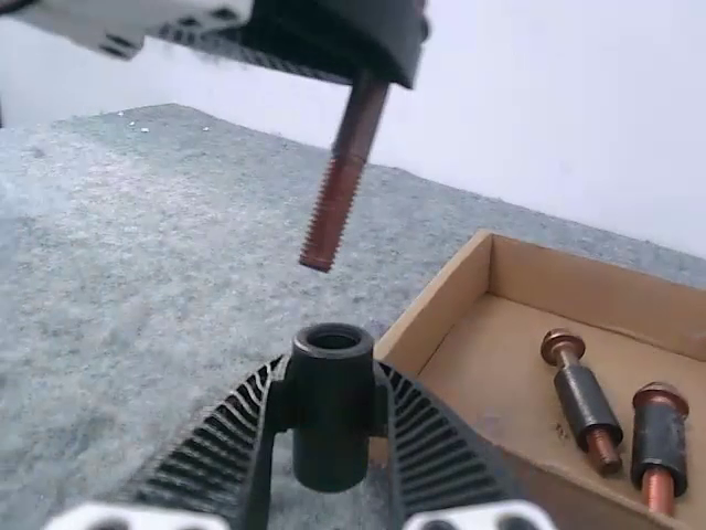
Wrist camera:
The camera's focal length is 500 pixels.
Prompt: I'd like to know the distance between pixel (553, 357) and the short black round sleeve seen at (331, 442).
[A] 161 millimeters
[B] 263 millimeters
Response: A

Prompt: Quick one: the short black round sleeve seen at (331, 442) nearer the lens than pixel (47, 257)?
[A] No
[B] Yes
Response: B

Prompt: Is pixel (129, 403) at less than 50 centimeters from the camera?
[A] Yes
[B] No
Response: A

